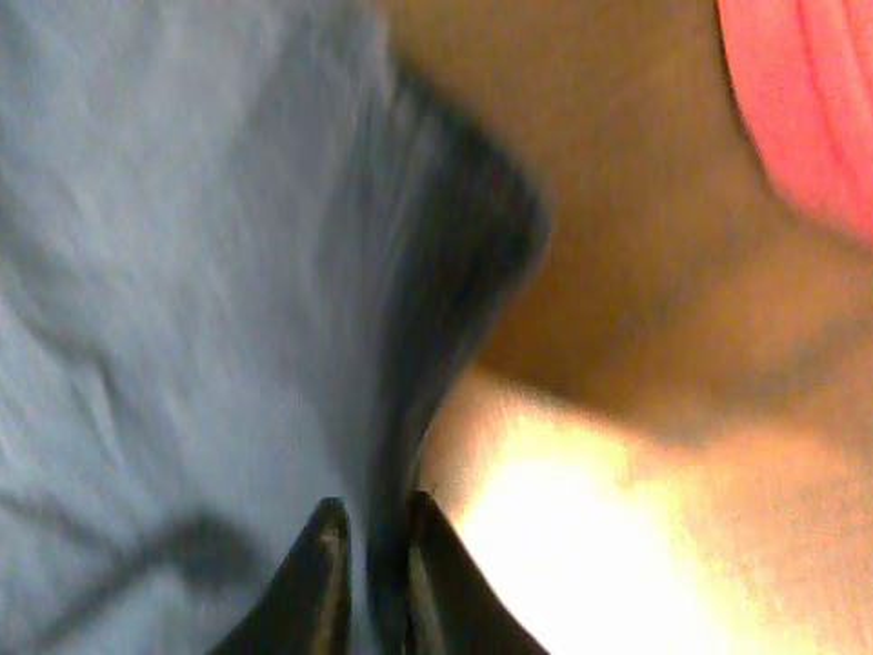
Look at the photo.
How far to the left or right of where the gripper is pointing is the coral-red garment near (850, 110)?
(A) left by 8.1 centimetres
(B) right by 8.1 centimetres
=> B
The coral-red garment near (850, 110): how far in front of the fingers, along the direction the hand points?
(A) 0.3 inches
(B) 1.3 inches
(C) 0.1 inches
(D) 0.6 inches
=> B
